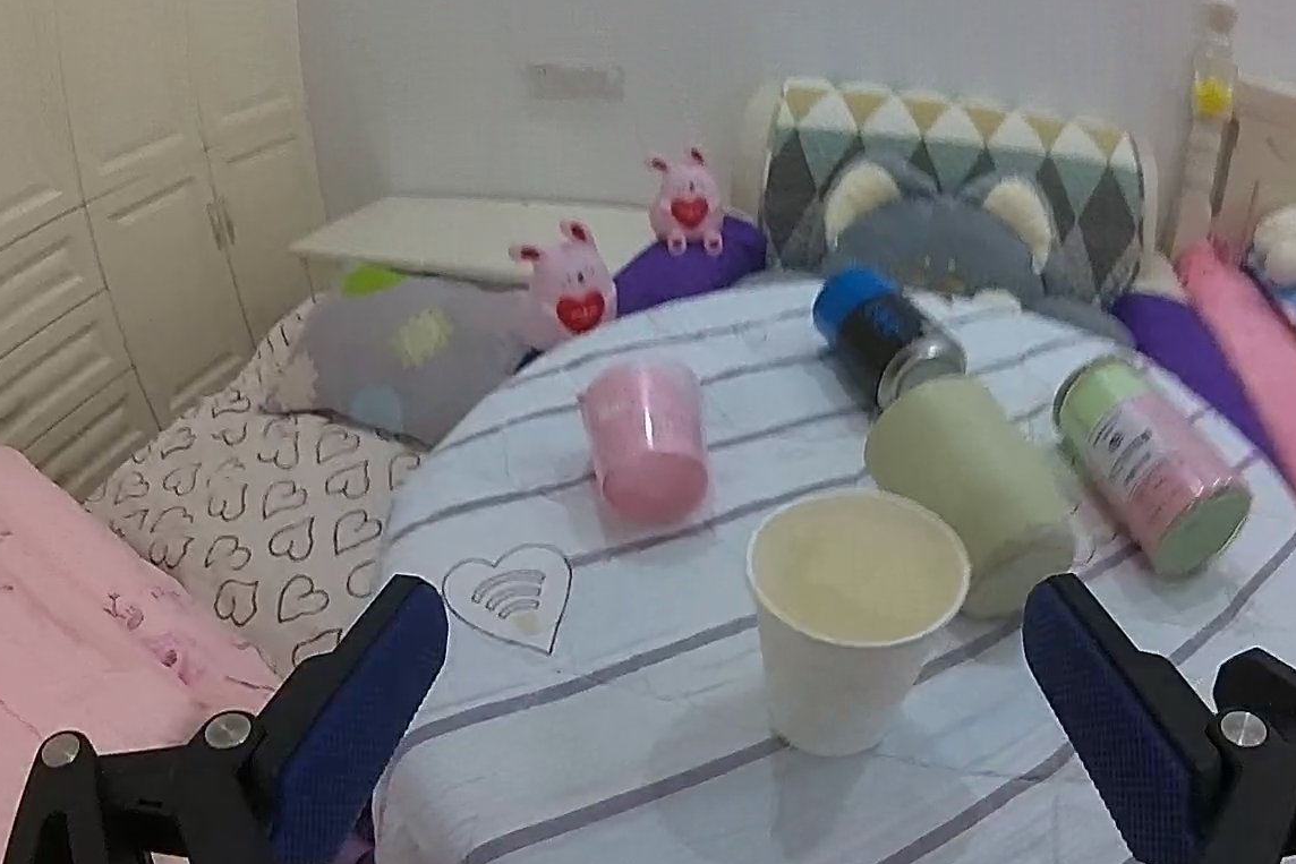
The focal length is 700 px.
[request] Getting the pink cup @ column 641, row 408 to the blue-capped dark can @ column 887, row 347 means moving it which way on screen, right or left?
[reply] right
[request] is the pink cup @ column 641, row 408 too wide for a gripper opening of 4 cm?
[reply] Yes
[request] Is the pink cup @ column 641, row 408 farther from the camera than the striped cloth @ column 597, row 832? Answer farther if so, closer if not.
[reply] farther
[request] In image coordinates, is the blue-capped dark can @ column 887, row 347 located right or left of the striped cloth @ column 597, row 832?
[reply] right
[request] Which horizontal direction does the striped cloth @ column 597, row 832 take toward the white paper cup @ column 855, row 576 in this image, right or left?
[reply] right
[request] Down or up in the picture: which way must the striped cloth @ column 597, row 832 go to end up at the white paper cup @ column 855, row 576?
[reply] up
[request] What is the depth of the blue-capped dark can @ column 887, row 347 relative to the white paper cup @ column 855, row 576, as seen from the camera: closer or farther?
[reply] farther
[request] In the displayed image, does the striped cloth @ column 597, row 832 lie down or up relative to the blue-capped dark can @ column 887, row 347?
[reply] down
